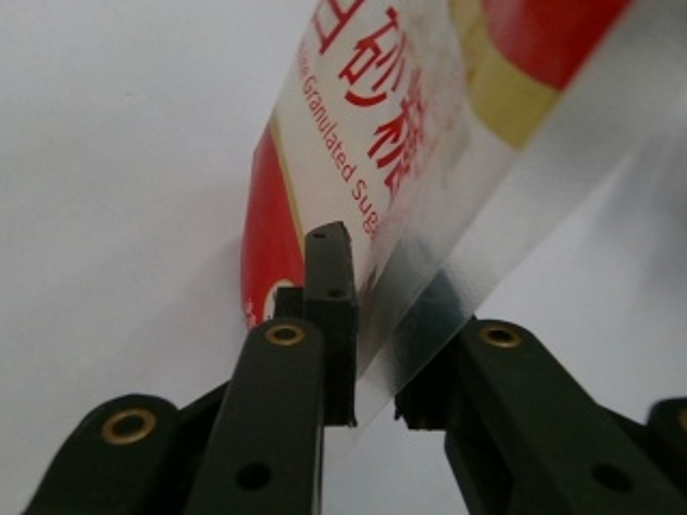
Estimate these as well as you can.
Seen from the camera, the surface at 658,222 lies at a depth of 31.6 centimetres.
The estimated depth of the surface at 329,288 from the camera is 8.2 centimetres.
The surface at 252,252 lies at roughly 15.9 centimetres from the camera.
